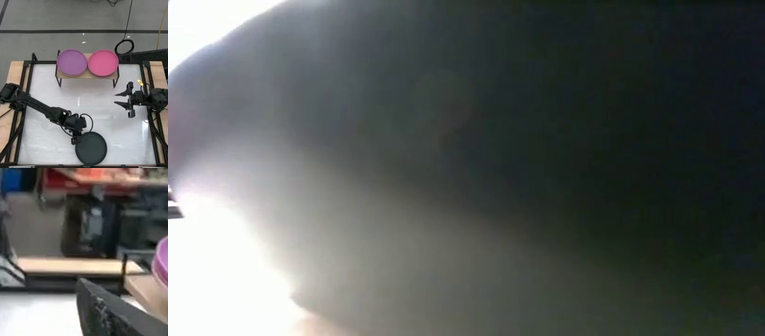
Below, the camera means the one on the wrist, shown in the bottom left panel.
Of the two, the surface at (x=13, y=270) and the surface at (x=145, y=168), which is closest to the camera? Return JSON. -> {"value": "surface at (x=13, y=270)"}
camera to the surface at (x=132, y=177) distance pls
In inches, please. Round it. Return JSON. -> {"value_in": 121}
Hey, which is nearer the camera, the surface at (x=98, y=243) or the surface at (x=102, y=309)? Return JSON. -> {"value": "surface at (x=102, y=309)"}
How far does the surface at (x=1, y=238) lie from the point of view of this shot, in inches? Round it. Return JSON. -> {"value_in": 27}
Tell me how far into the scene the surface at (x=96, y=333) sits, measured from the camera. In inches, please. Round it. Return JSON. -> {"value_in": 4}
